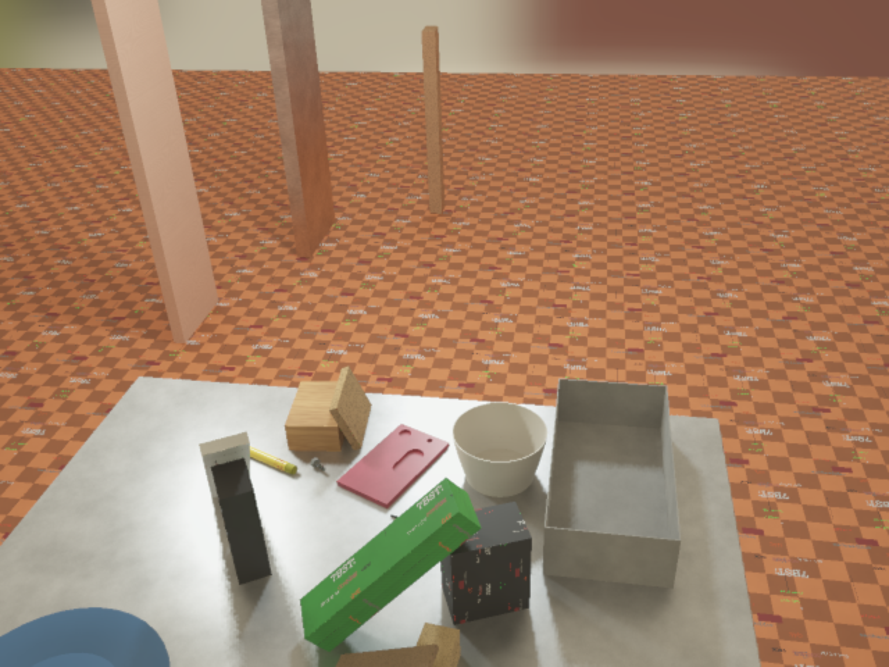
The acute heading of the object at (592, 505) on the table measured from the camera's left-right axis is 80°.
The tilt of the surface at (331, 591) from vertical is 51°.
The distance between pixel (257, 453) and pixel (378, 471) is 8 inches.
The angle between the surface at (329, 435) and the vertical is 0°.
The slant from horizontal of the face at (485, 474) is 78°.
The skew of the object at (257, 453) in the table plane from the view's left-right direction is 32°.
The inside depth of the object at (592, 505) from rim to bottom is 3 inches.
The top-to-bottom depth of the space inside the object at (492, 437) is 3 inches.
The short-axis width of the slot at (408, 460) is 1 inch.
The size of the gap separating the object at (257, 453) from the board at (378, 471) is 3 inches.
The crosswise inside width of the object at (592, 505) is 6 inches.
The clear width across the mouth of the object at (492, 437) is 5 inches.
